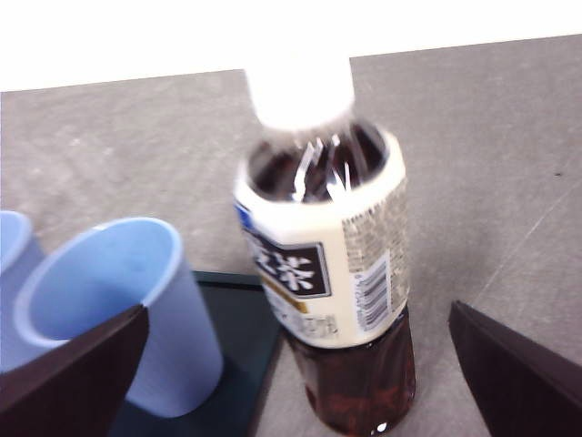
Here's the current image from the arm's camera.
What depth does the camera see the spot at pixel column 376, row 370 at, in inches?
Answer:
6.9 in.
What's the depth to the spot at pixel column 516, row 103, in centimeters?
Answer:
Maybe 43.8 cm.
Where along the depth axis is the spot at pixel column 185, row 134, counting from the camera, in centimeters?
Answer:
Roughly 53.7 cm from the viewpoint.
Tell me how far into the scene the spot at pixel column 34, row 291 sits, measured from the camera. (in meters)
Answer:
I'd estimate 0.211 m.
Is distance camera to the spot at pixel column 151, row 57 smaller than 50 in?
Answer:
yes
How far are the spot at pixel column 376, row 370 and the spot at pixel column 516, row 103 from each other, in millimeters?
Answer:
I'd say 380 mm.
